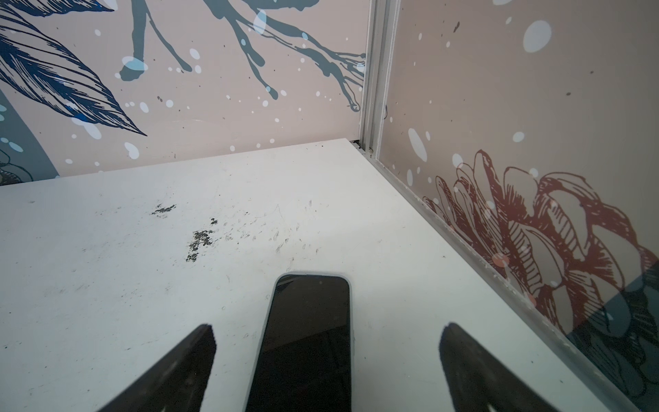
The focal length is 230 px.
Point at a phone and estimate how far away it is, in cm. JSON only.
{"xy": [303, 368], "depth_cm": 16.9}
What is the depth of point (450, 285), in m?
0.236
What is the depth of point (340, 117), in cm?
50.1
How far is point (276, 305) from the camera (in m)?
0.206
